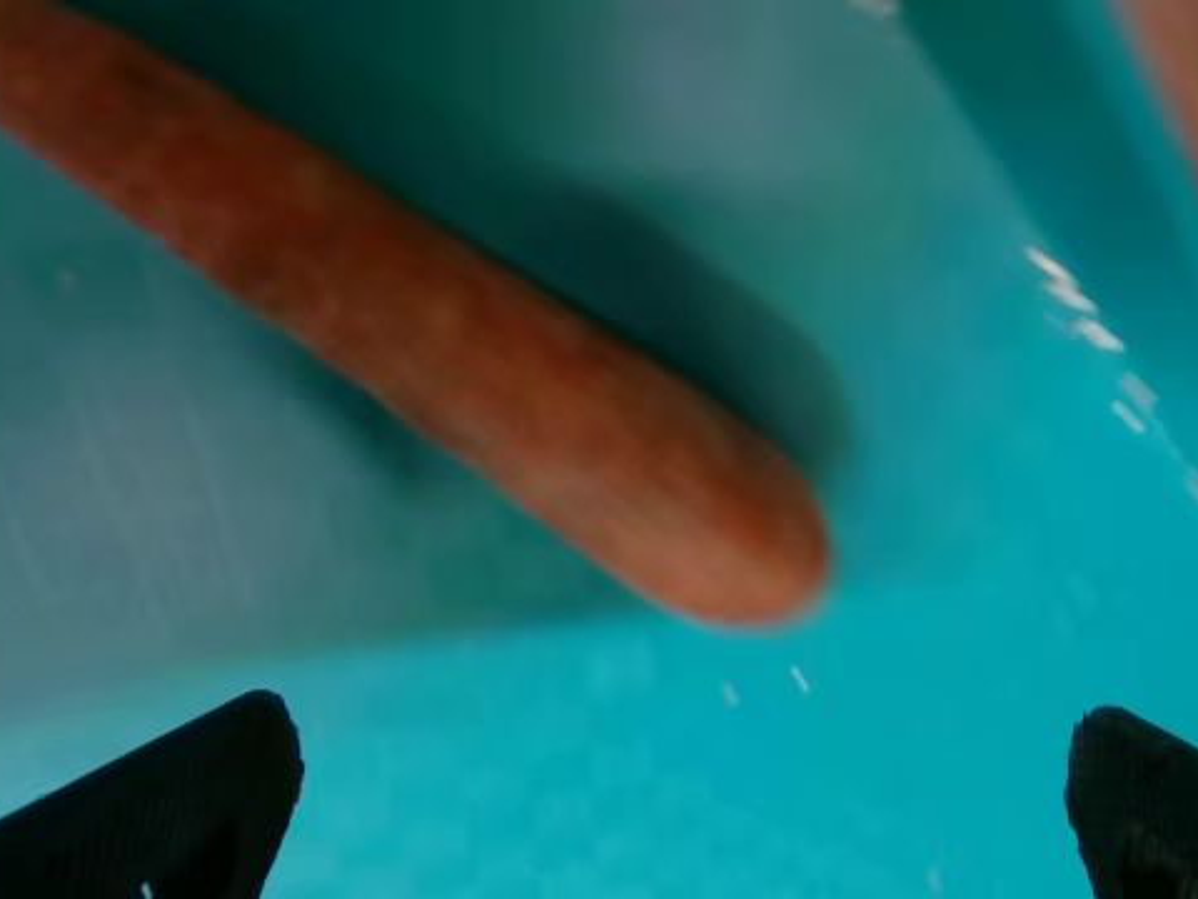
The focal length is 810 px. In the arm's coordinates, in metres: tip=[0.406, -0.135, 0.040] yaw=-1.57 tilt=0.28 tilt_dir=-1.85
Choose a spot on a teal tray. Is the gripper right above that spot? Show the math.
Teal tray: pixel (859, 196)
Spot straight below the gripper: (610, 533)
Offset right in the image ~ 0.037 m
Offset up in the image ~ 0.051 m
Image right, in the arm's axes = (cos(yaw), sin(yaw)) = (cos(-1.57), sin(-1.57)) = (0.001, -1.000)
Image up, in the arm's axes = (-sin(yaw), cos(yaw)) = (1.000, 0.001)
Move = offset right * image right + offset up * image up = 0.037 * (0.001, -1.000) + 0.051 * (1.000, 0.001) = (0.051, -0.037) m
New position = tip + move = (0.406, -0.135) + (0.051, -0.037) = (0.457, -0.172) m
Length of the move = sqrt(0.051**2 + (-0.037)**2) = 0.063 m
Lined up (within 0.02 m)? 0.063 >= 0.02, so no
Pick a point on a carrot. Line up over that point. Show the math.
Carrot: pixel (625, 460)
Spot straight below the gripper: (610, 533)
Offset right in the image ~ -0.001 m
Offset up in the image ~ 0.028 m
Image right, in the arm's axes = (cos(yaw), sin(yaw)) = (cos(-1.57), sin(-1.57)) = (0.001, -1.000)
Image up, in the arm's axes = (-sin(yaw), cos(yaw)) = (1.000, 0.001)
Move = offset right * image right + offset up * image up = -0.001 * (0.001, -1.000) + 0.028 * (1.000, 0.001) = (0.028, 0.001) m
New position = tip + move = (0.406, -0.135) + (0.028, 0.001) = (0.434, -0.134) m
Length of the move = sqrt(0.028**2 + 0.001**2) = 0.028 m
Lined up to begin with (within 0.02 m)? 0.028 >= 0.02, so no
